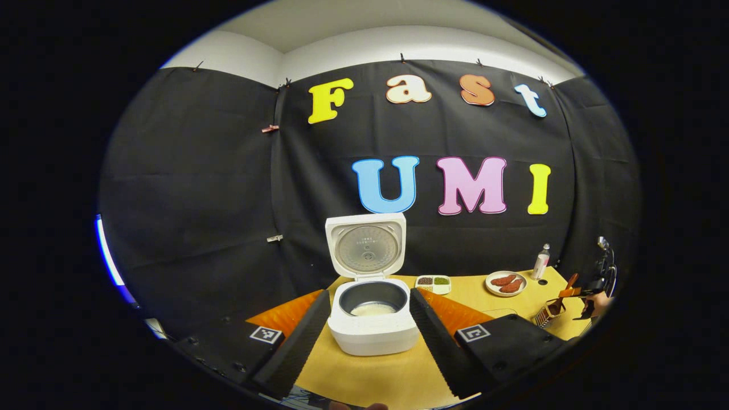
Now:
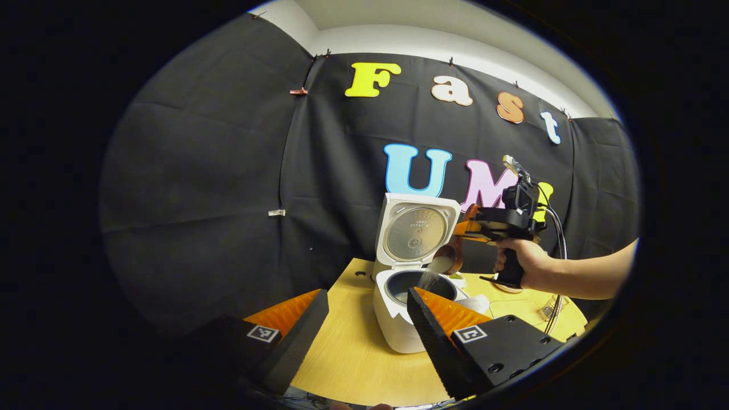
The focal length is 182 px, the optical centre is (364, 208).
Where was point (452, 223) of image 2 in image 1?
[401, 235]
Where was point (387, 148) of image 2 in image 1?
[355, 166]
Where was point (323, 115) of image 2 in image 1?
[296, 146]
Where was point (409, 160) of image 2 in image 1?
[377, 173]
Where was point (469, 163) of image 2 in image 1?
[440, 162]
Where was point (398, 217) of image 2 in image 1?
[341, 238]
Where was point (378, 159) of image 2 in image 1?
[350, 178]
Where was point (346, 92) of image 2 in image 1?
[309, 120]
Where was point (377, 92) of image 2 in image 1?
[335, 113]
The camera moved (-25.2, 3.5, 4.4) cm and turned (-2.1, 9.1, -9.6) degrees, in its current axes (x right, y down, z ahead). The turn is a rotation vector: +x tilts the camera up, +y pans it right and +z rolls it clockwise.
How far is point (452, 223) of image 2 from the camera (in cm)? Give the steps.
In image 1: (401, 235)
Lens distortion: too large to triangulate
Depth ≈ 49.8 cm
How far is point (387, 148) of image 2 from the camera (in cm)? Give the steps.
In image 1: (355, 166)
Lens distortion: too large to triangulate
Depth ≈ 81.6 cm
